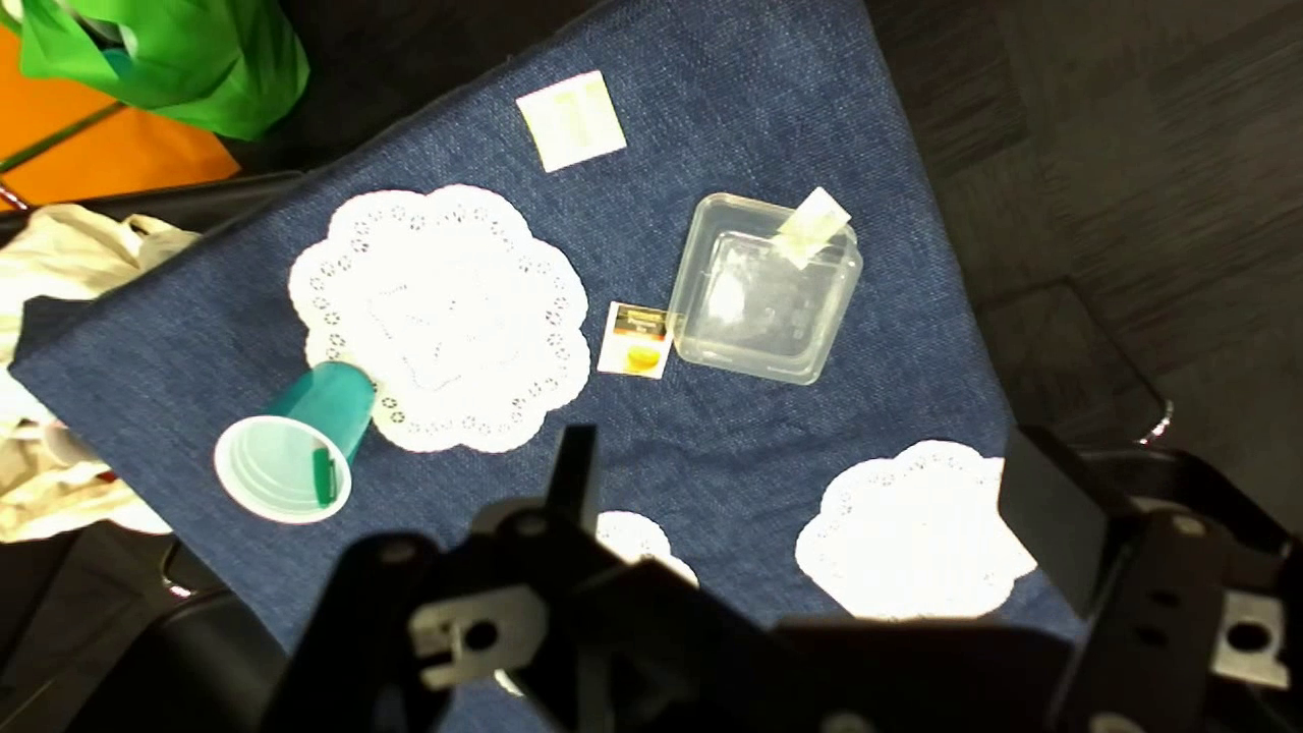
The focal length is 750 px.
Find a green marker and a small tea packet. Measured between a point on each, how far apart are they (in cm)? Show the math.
Green marker: pixel (324, 475), depth ≈ 59.9 cm
Small tea packet: pixel (635, 341), depth ≈ 65.1 cm
Gap across the image ≈ 27.1 cm
Depth gap = 65.1 - 59.9 = 5.2 cm
Straight-line distance = √(gap across the image² + depth gap²) = √(27.1² + 5.2²) = 27.6 cm
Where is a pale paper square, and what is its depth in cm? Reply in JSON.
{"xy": [572, 121], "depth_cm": 56.6}
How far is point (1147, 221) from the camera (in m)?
1.44
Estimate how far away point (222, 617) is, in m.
1.13
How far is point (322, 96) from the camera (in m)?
1.29
